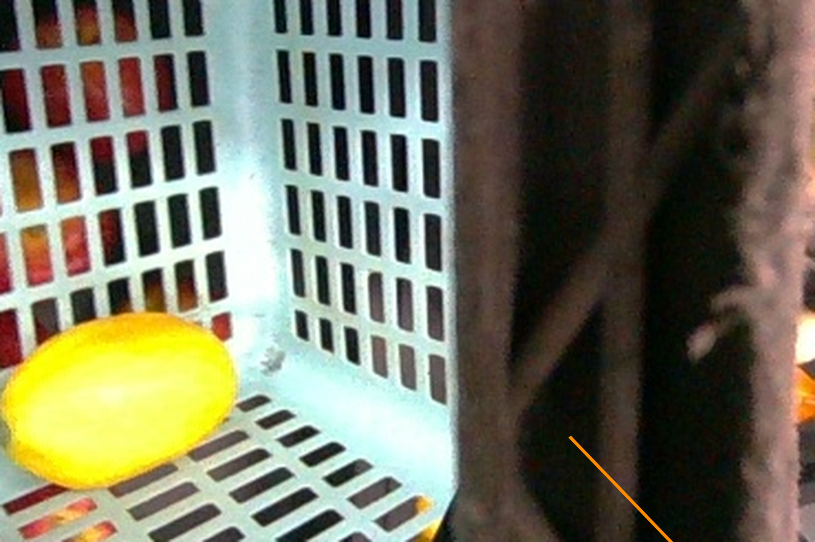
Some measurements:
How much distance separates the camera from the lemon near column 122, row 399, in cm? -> 29.8
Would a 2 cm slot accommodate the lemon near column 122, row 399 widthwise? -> nope
